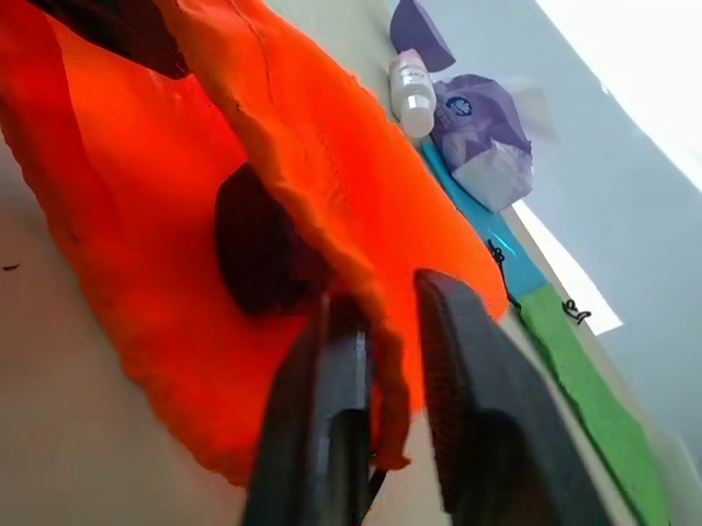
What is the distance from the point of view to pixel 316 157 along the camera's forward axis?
0.100m

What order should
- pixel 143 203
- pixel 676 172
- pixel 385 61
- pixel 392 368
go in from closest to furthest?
pixel 392 368 → pixel 143 203 → pixel 385 61 → pixel 676 172

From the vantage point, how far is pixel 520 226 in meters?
0.534

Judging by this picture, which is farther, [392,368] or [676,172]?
[676,172]

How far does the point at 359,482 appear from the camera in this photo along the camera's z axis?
0.064 metres

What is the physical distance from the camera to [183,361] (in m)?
0.101

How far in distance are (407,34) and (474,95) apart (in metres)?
0.165

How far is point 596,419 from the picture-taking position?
34.3 cm

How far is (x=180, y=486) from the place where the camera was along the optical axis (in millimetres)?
88

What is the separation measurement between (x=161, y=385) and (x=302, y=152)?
0.060 meters

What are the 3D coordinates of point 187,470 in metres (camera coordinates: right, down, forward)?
(-0.034, 0.044, 0.090)

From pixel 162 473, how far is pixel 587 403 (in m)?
0.356

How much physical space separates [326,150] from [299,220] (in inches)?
1.31

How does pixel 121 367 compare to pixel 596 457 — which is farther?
pixel 596 457

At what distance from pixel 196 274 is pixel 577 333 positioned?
0.448 m

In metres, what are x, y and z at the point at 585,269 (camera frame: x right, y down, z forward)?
(0.394, 0.010, 0.714)

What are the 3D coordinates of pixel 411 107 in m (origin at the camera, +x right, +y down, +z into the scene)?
(0.052, -0.124, 0.344)

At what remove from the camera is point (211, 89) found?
7.8 cm

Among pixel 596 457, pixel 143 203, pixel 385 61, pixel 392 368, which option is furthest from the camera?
pixel 385 61

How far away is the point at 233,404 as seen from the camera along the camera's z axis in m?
0.099

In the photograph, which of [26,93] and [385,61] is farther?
[385,61]

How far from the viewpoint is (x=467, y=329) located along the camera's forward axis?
0.070m
